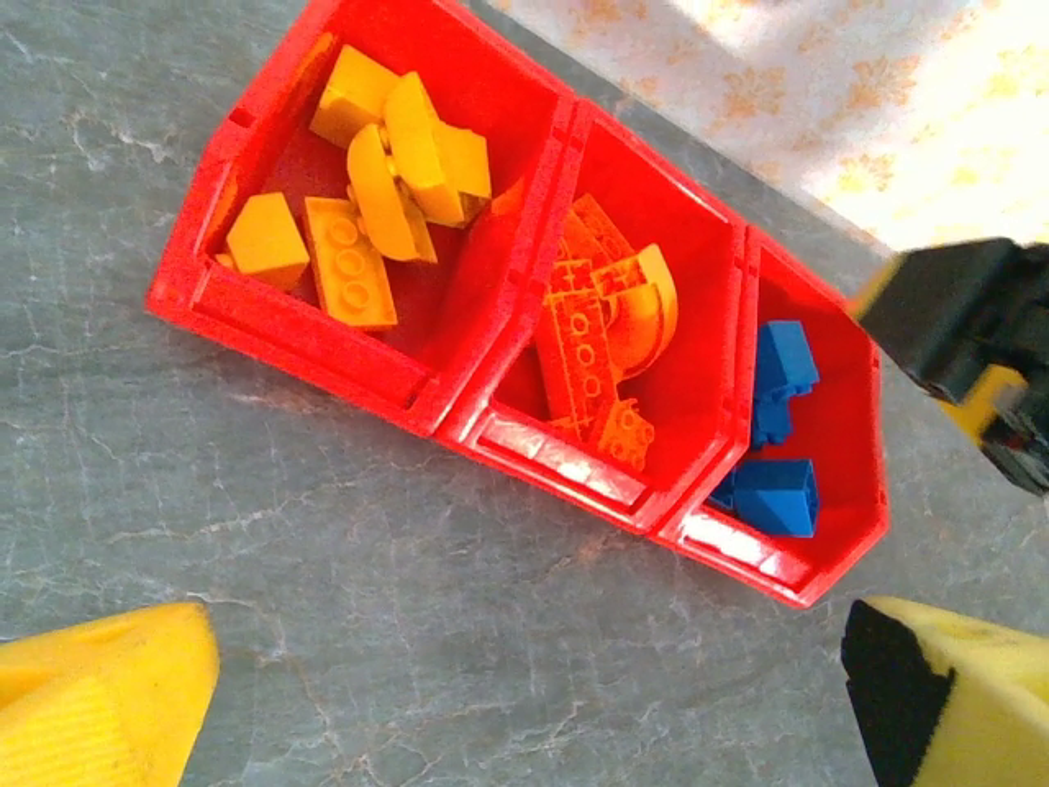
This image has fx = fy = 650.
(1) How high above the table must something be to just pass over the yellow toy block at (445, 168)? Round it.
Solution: roughly 3 inches
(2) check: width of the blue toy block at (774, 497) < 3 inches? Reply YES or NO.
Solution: YES
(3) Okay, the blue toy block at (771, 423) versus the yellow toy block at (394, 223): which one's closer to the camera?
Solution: the yellow toy block
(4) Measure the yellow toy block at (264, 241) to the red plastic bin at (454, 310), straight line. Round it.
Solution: roughly 3 inches
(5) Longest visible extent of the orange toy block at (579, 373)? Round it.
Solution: roughly 3 inches
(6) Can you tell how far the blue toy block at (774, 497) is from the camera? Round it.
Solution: roughly 14 inches
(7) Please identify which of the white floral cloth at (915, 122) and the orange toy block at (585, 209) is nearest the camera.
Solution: the orange toy block
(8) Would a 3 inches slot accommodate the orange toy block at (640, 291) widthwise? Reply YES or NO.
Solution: YES
